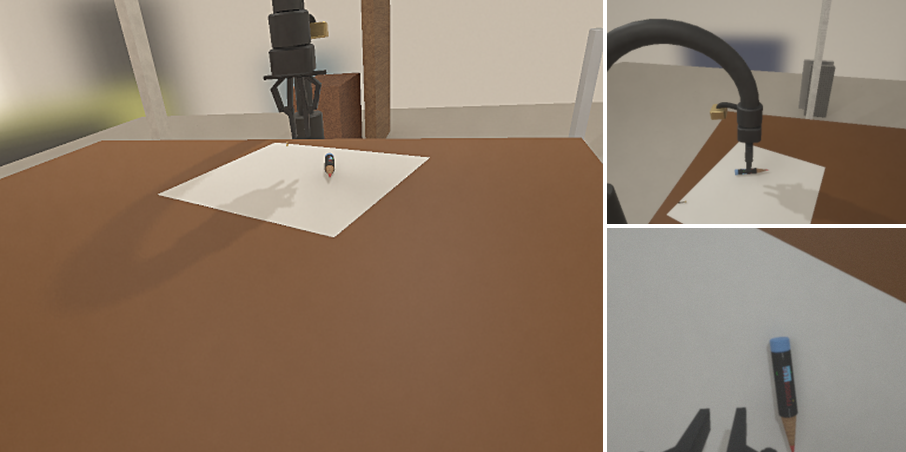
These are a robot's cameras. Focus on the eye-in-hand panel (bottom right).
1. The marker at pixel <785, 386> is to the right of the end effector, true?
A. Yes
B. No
A
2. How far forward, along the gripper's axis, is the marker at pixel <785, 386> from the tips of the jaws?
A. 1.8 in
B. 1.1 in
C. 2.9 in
A
